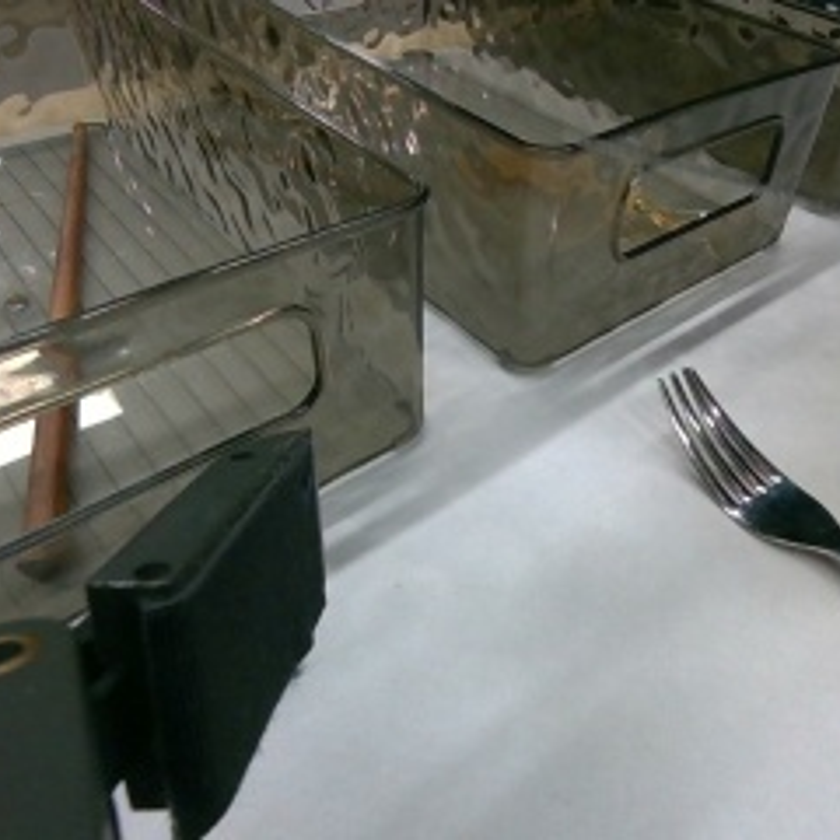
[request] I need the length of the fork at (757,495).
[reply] 6.4cm
